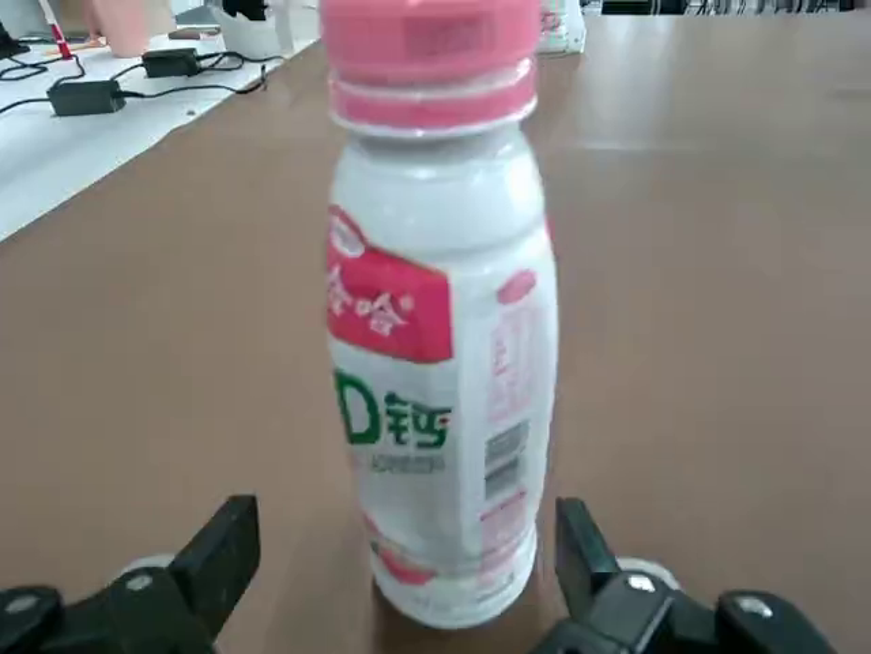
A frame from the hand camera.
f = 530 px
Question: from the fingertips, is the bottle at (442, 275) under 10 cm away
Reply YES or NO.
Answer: YES

